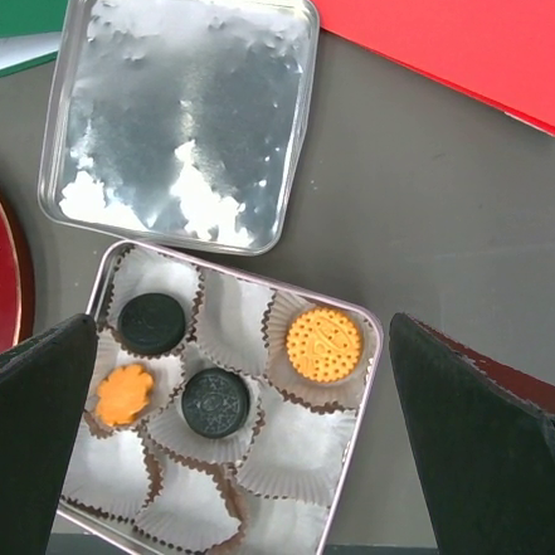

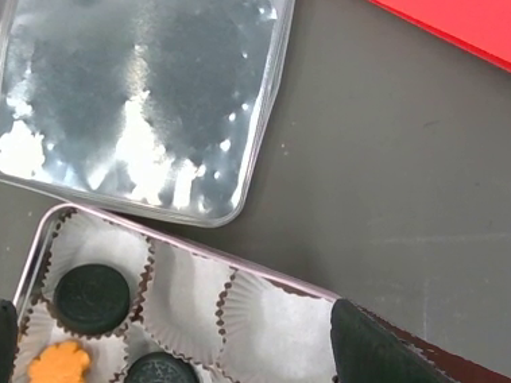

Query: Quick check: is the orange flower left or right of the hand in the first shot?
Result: left
